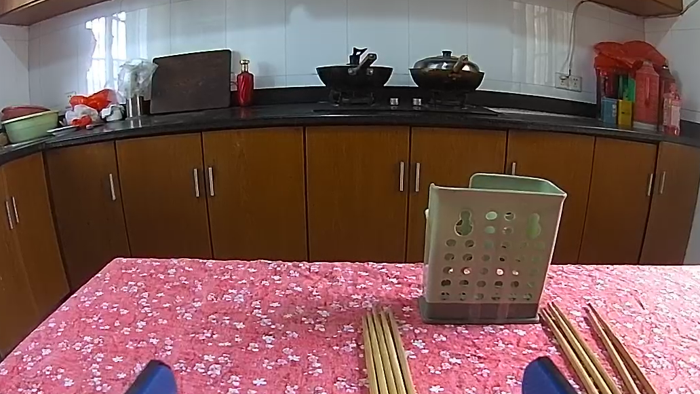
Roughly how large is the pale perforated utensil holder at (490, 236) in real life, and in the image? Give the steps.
Actual span: about 15.1 cm
Edge pixels: (487, 323), (498, 174)
Apparent span = sqrt((498 - 487)^2 + (323 - 174)^2) = 149 px
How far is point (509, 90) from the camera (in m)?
1.880
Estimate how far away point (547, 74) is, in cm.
184.7
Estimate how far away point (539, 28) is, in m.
1.763
